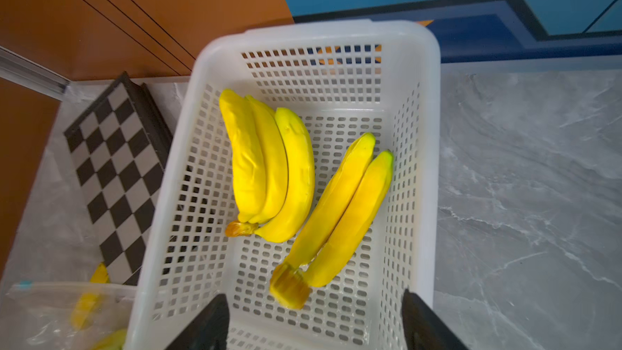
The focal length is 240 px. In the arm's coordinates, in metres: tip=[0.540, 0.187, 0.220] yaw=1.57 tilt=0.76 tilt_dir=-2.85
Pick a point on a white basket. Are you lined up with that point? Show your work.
White basket: at (355, 73)
Spot straight below the gripper: (362, 262)
Gap right in the picture: about 0.006 m (as if seen from straight overhead; perspective puts the point's pixel left of the landing spot)
Gap up in the picture: about 0.197 m
Picture right, in the arm's axes = (cos(yaw), sin(yaw)) = (cos(1.57), sin(1.57)) = (0.001, 1.000)
Picture up, in the arm's axes = (-sin(yaw), cos(yaw)) = (-1.000, 0.001)
Move = gap right * picture right + gap up * picture up = 0.006 * (0.001, 1.000) + 0.197 * (-1.000, 0.001) = (-0.197, 0.006) m
Goal = tip + move = (0.540, 0.187) + (-0.197, 0.006) = (0.343, 0.193) m
Distance to move = sqrt((-0.197)^2 + 0.006^2) = 0.197 m
Lined up (within 0.02 m)? 0.197 >= 0.02, so no
